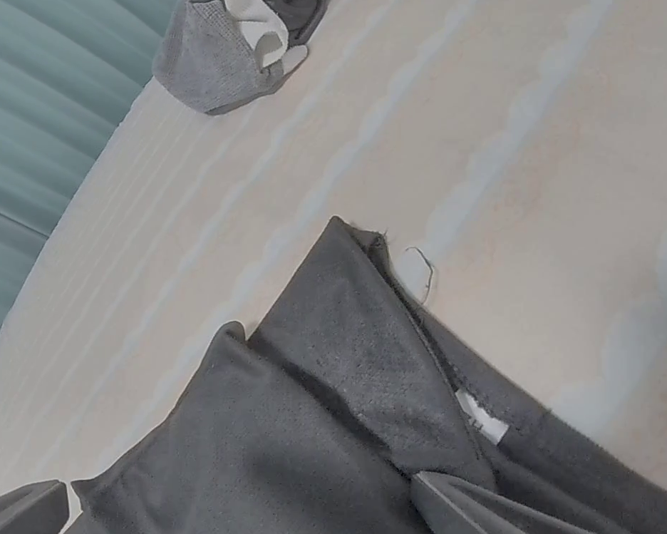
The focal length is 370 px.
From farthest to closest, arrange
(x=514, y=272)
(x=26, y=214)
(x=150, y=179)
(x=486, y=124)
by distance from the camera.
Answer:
(x=26, y=214)
(x=150, y=179)
(x=486, y=124)
(x=514, y=272)

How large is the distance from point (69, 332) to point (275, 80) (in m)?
0.39

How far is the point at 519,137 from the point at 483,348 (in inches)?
3.29

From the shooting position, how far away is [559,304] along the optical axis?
10.9 cm

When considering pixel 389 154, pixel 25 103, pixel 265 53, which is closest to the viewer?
pixel 389 154

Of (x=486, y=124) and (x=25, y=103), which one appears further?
(x=25, y=103)

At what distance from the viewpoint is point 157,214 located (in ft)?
1.14

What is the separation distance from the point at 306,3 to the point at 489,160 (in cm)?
27.2

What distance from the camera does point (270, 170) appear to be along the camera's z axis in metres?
0.24

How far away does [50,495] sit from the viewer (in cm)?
6.3

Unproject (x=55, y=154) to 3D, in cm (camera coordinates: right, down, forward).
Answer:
(-110.2, -49.8, 120.7)

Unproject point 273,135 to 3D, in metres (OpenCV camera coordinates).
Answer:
(-0.040, -0.097, 0.264)

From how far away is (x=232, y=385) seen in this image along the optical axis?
6.25 inches

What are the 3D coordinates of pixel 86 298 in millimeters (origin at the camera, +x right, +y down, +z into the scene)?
(-306, 36, 393)

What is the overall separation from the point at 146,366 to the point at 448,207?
0.21 m

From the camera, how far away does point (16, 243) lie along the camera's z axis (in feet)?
4.14

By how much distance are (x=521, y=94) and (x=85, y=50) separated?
5.131 ft

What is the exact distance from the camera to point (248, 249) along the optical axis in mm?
218

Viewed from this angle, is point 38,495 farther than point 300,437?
No

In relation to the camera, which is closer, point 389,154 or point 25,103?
point 389,154

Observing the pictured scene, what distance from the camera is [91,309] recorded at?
1.191 feet

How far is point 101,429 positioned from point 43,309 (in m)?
0.54

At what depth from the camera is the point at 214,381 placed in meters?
0.17
